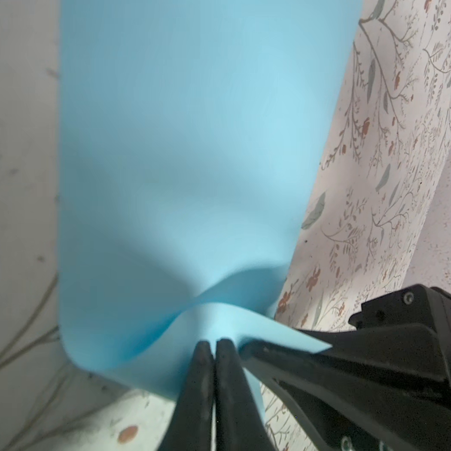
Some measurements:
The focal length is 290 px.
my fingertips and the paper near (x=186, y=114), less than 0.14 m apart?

Yes.

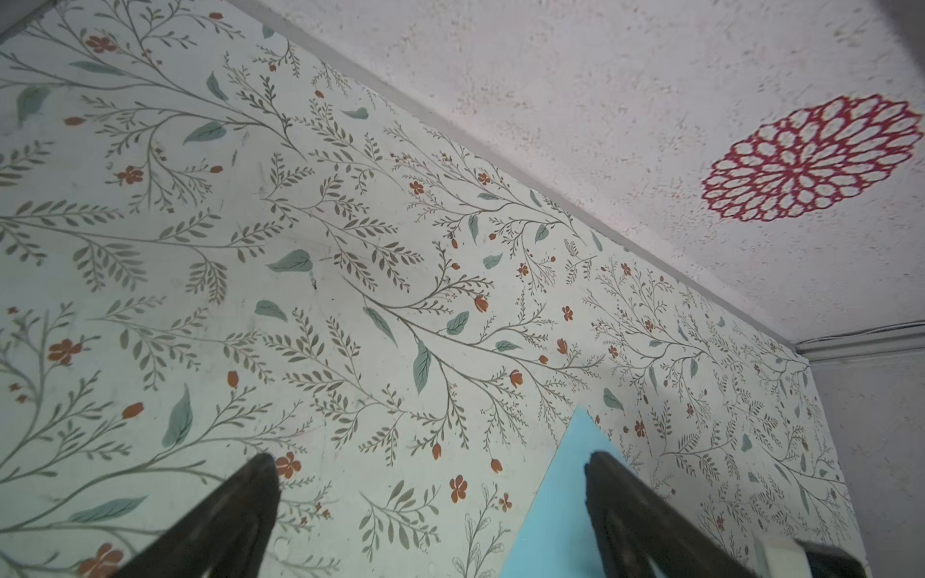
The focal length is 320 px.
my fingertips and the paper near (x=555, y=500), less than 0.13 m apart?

No.

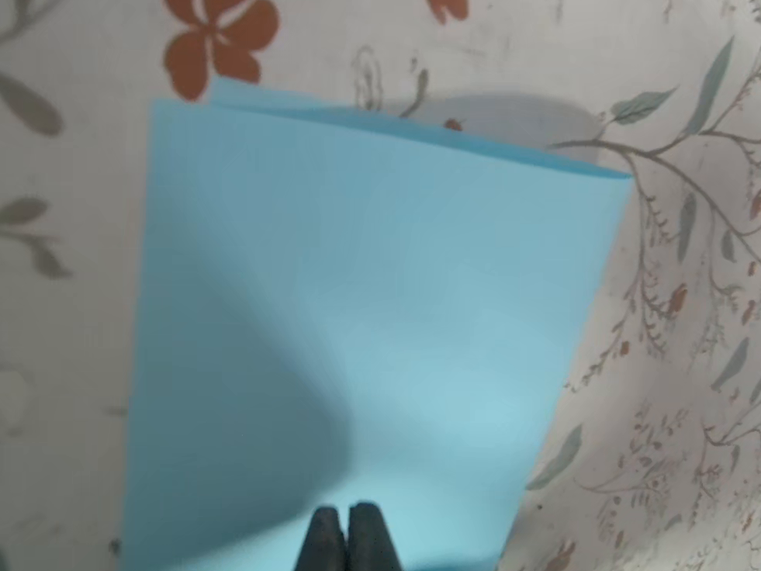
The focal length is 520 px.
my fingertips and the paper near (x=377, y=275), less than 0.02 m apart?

No.

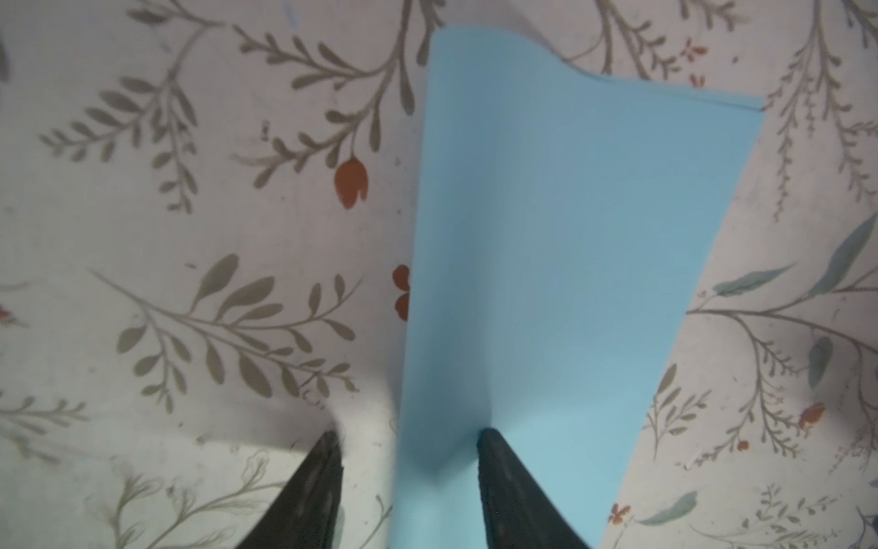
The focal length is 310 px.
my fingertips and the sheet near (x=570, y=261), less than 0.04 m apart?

No.

